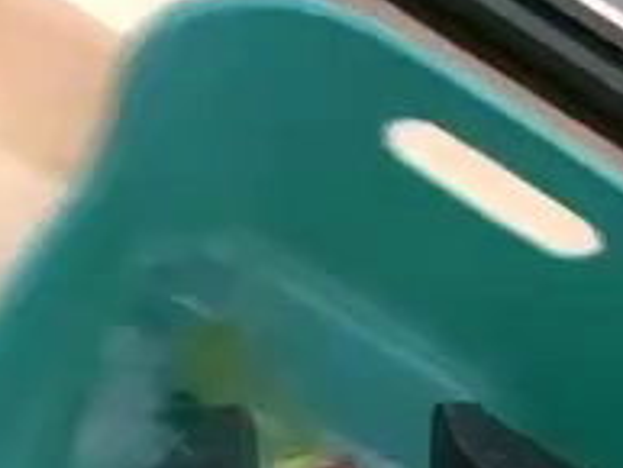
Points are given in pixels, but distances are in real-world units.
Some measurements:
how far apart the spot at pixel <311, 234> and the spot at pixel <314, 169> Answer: Going straight from the spot at pixel <311, 234> to the spot at pixel <314, 169> covers 2.2 cm.
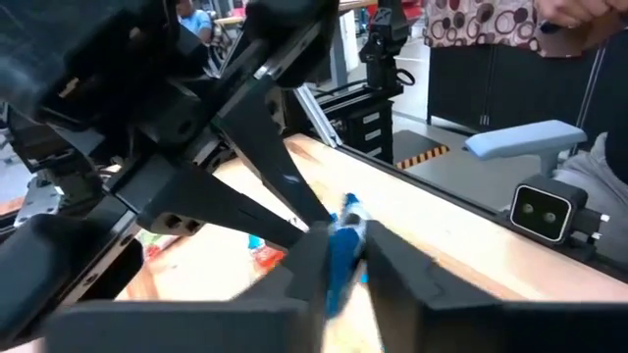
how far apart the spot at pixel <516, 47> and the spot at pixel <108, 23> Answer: Going straight from the spot at pixel <516, 47> to the spot at pixel <108, 23> covers 230.9 cm.
